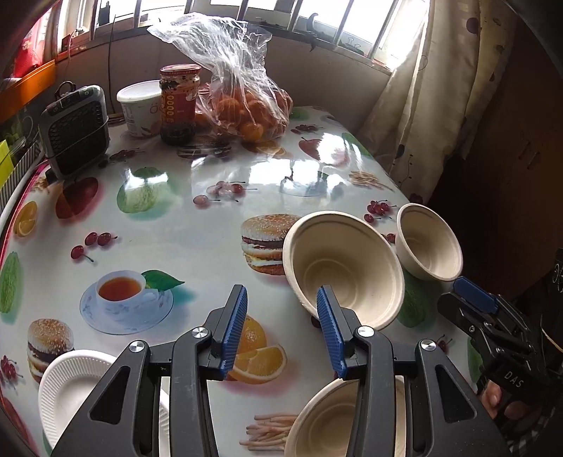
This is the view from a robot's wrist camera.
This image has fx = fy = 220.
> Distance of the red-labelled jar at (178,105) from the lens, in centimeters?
25.8
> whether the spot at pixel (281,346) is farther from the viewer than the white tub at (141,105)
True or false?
false
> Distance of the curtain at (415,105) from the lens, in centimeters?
38.8
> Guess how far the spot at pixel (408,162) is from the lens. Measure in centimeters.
47.5
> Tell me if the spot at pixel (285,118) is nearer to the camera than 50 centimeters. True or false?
true
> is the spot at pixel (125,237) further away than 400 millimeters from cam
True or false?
false
